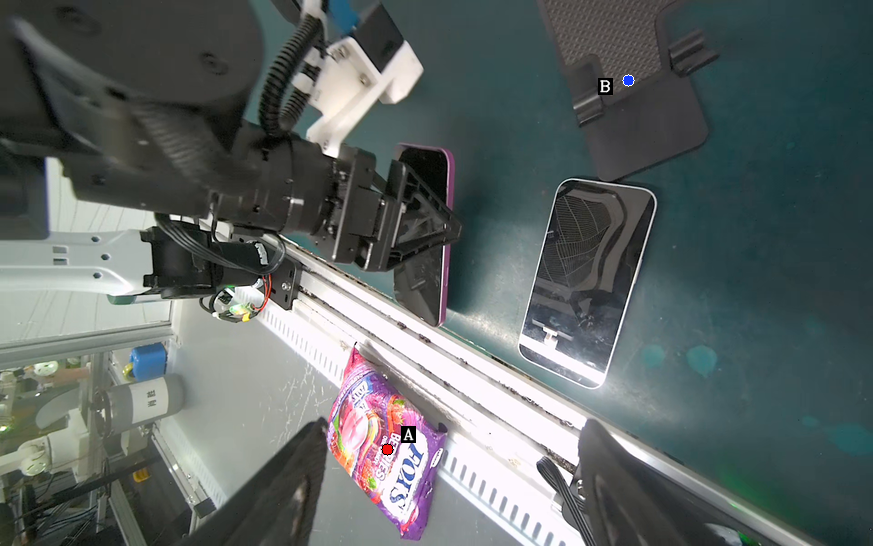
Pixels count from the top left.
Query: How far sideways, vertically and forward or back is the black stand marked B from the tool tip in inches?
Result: right by 4.1 in, then up by 3.8 in, then forward by 5.6 in
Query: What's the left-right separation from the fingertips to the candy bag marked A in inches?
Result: left by 2.6 in
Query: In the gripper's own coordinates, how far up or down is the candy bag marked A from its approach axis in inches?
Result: down by 8.9 in
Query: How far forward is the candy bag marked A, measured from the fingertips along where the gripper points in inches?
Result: 5.8 in
